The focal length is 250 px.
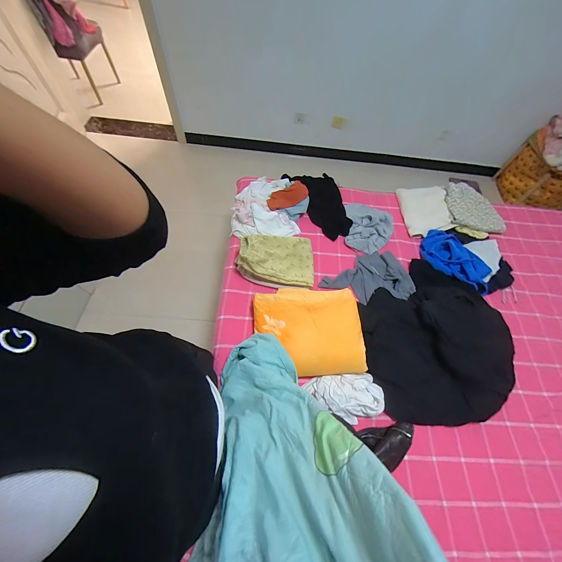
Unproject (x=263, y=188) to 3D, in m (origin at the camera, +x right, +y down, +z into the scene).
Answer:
(-0.083, -0.433, 1.176)

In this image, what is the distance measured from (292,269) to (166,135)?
1.732 m

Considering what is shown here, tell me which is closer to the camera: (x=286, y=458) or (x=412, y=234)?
(x=286, y=458)

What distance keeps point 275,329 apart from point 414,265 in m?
0.688

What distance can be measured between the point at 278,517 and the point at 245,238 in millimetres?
772

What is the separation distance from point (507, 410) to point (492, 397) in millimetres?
140

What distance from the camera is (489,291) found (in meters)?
1.048

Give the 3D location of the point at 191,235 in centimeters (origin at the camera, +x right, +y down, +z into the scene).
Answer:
(-60.5, -30.4, 169.3)

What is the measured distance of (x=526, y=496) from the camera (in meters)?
0.745

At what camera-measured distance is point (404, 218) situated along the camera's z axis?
1214mm

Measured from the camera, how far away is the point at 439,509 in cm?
71.8

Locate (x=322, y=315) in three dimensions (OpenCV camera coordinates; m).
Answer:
(0.141, 0.117, 0.860)

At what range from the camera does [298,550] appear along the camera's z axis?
0.349 metres

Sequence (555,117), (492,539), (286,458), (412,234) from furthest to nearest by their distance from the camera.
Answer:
(555,117) > (412,234) > (492,539) > (286,458)

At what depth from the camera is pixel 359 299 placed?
1.001 meters

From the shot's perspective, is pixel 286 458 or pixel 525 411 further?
pixel 525 411

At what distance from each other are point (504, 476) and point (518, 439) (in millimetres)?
130

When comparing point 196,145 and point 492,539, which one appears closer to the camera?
point 492,539

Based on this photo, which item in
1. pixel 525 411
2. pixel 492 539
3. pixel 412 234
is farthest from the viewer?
pixel 412 234

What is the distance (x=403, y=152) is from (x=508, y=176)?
2.583 ft

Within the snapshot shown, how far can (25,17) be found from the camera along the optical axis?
4.756 ft

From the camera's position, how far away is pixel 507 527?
710mm

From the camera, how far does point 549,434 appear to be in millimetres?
823
